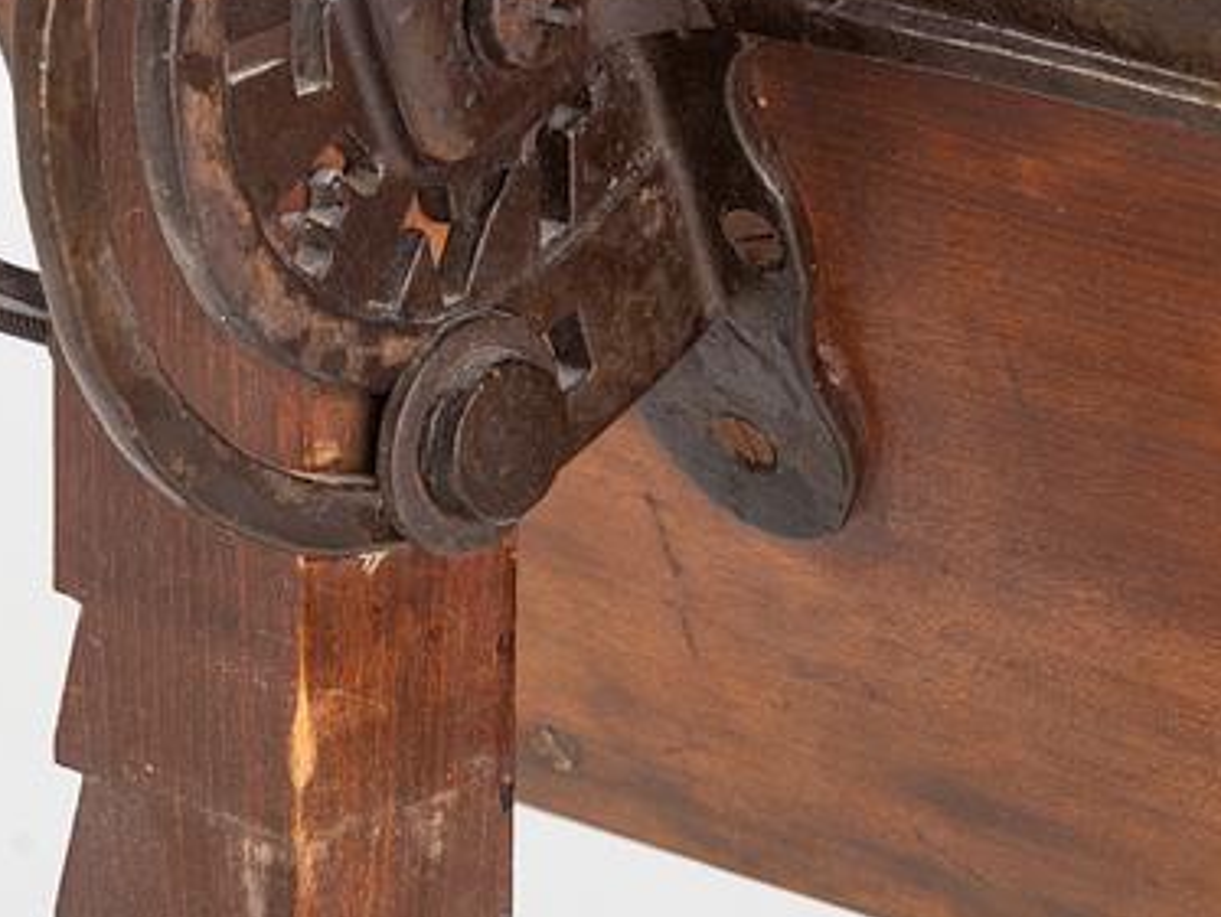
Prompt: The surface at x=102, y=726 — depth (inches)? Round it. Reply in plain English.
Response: Measured from the camera, the surface at x=102, y=726 is 31 inches away.

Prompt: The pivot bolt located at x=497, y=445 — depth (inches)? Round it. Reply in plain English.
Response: Measured from the camera, the pivot bolt located at x=497, y=445 is 29 inches away.

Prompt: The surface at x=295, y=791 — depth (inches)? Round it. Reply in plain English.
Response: Measured from the camera, the surface at x=295, y=791 is 30 inches away.

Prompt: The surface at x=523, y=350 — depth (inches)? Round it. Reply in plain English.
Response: Measured from the camera, the surface at x=523, y=350 is 30 inches away.

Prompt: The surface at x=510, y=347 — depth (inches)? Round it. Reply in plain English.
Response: Measured from the camera, the surface at x=510, y=347 is 29 inches away.

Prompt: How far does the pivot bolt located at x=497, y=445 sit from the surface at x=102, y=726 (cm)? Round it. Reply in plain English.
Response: From the surface at x=102, y=726 to the pivot bolt located at x=497, y=445 it is 7 centimeters.

